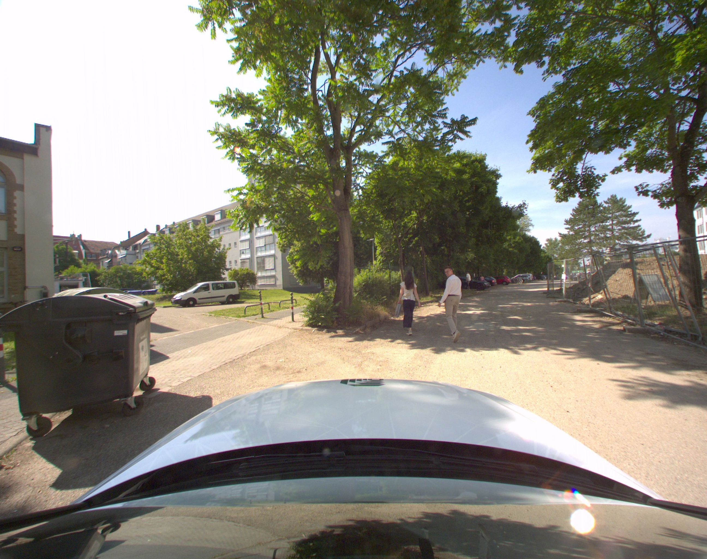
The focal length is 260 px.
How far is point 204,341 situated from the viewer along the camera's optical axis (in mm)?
6917

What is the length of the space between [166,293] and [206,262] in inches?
342

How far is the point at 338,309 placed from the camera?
8232 mm

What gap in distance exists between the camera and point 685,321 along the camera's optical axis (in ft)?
19.2

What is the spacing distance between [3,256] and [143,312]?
50.3ft

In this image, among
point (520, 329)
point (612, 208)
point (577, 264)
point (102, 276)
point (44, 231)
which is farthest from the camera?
point (102, 276)

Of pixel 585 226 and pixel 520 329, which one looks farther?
pixel 585 226

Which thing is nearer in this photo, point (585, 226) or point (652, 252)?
point (652, 252)

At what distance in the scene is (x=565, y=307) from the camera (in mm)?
10779

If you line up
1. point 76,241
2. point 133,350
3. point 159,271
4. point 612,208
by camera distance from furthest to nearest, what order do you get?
point 612,208 > point 159,271 > point 76,241 > point 133,350

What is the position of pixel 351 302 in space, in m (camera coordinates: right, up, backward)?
(-0.24, -0.78, -8.70)

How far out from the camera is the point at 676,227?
688 cm

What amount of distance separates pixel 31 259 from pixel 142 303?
14.3 meters

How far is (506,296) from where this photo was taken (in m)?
16.8

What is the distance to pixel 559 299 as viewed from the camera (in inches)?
547

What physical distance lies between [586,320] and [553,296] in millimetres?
7872

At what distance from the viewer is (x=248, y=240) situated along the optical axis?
4295cm

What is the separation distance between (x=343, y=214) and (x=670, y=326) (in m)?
8.32

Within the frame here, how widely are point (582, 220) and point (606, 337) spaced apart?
6636 cm

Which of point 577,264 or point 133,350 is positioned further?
point 577,264

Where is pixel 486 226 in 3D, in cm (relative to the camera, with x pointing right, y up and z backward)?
(940, 377, -1949)

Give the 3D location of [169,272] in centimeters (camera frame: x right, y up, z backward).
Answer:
(-1846, 53, -2580)

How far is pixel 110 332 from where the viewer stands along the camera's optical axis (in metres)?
2.97
